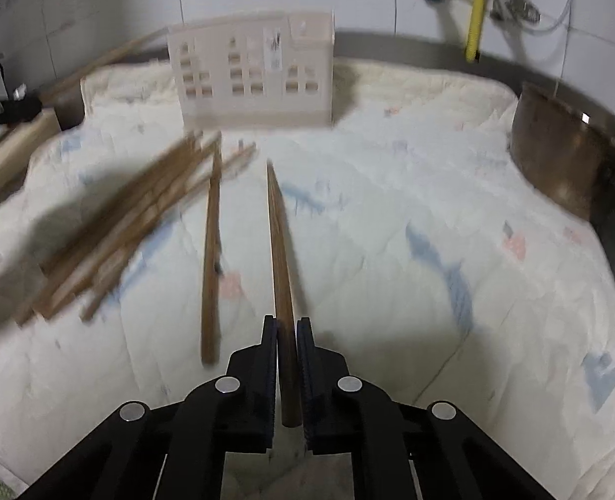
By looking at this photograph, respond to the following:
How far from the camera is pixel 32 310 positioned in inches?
6.01

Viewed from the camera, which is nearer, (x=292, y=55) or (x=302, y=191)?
(x=302, y=191)

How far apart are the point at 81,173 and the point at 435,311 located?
1.282 ft

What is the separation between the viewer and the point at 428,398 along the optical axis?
12.6 cm

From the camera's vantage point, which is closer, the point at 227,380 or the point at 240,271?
the point at 227,380

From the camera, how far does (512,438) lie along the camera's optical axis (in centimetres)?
10.4

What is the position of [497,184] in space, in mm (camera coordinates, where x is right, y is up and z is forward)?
(193, 65, 263)

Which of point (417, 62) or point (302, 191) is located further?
point (417, 62)

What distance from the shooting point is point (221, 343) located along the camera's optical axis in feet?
0.489

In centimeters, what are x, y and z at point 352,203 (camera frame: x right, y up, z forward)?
(3.5, 3.6, 23.4)

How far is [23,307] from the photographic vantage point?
154 millimetres

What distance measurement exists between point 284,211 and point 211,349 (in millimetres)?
119

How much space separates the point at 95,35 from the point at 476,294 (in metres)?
0.664

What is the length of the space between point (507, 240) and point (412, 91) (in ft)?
0.933

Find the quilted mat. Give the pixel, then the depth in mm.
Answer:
(433, 219), 221 mm

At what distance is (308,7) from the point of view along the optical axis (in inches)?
13.63

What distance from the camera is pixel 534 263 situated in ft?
0.612

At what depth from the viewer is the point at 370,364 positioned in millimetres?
141
